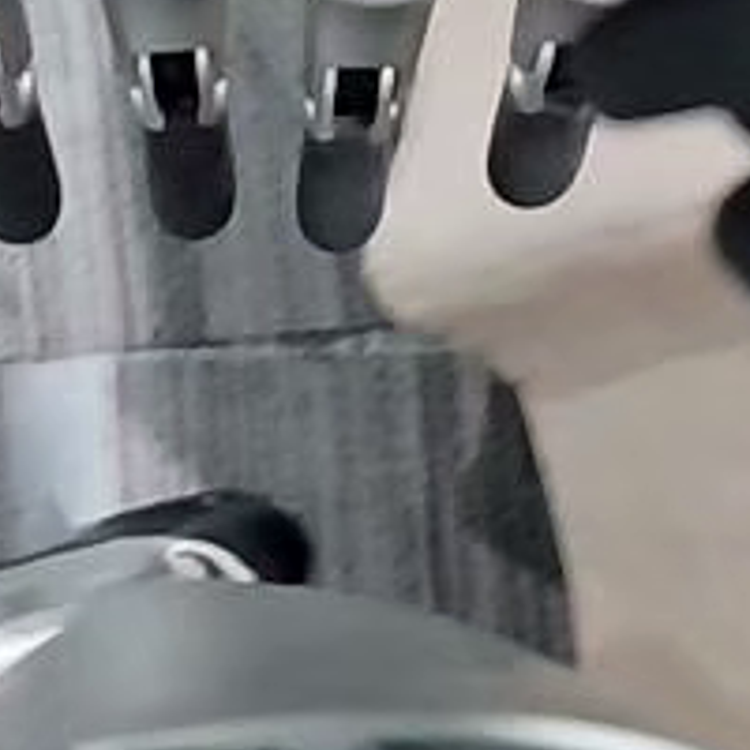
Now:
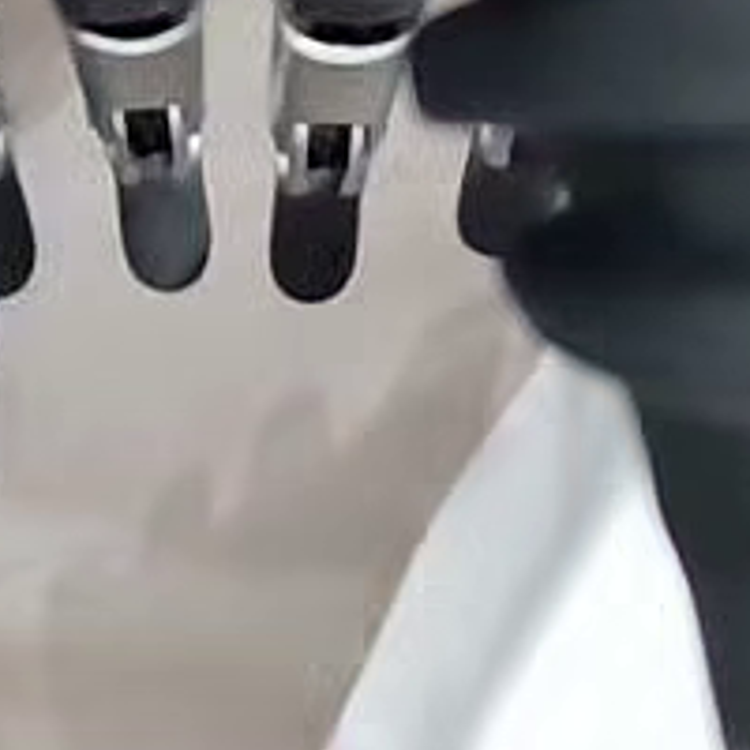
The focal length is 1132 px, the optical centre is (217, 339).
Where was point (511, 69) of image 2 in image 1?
on the gripper
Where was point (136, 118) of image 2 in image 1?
on the gripper
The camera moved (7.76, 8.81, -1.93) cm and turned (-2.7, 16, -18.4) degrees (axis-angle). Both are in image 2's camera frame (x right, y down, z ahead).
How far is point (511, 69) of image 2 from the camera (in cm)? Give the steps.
In image 1: it moves with the camera, so can't triangulate
Depth by eye ≈ 6.4 cm
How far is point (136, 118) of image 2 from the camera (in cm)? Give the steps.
In image 1: it moves with the camera, so can't triangulate
Depth by eye ≈ 15.0 cm
